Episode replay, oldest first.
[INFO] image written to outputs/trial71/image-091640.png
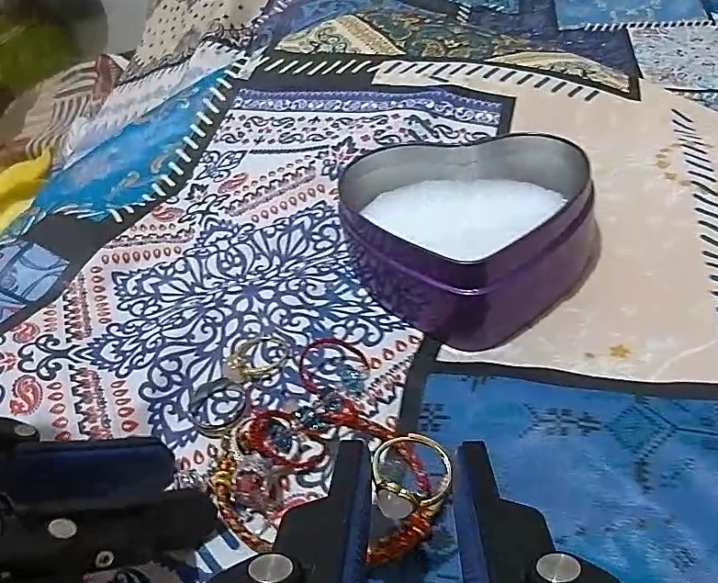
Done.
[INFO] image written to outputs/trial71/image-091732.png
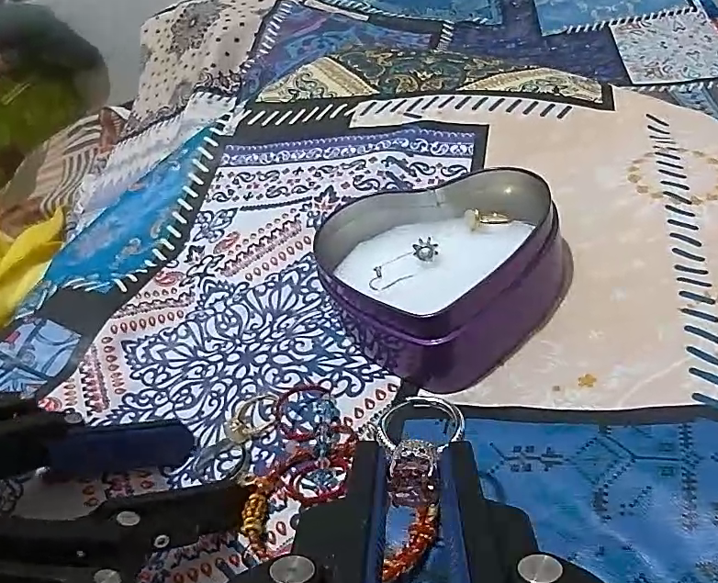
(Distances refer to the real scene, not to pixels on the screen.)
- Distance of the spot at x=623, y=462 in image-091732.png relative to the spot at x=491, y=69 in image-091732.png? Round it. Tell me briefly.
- 29 centimetres or so.
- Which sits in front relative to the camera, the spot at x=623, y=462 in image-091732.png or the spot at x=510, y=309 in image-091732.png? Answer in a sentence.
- The spot at x=623, y=462 in image-091732.png is in front.
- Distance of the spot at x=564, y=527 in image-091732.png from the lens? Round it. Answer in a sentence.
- That's 14 centimetres.
